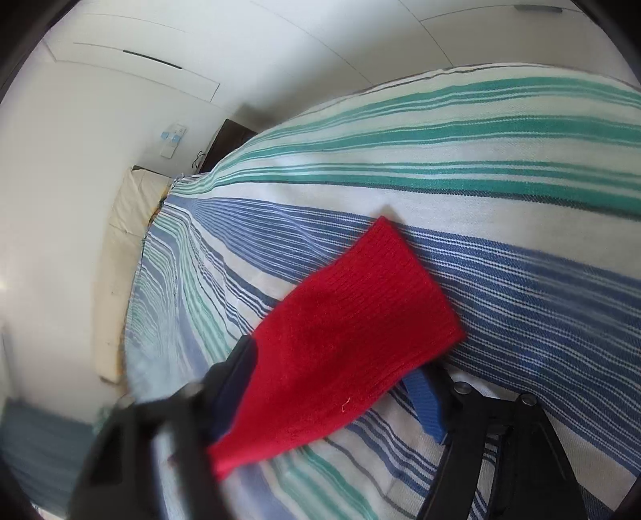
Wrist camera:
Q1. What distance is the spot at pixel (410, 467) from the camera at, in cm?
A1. Around 8.1 centimeters

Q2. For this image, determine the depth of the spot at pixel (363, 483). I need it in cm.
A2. Around 9.5 centimeters

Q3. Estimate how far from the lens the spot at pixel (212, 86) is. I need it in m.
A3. Around 1.151 meters

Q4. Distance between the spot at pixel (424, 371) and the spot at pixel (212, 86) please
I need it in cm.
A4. Around 184.8 centimeters

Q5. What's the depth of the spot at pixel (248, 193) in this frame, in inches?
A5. Around 9.1 inches

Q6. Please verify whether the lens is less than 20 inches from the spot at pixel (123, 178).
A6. No

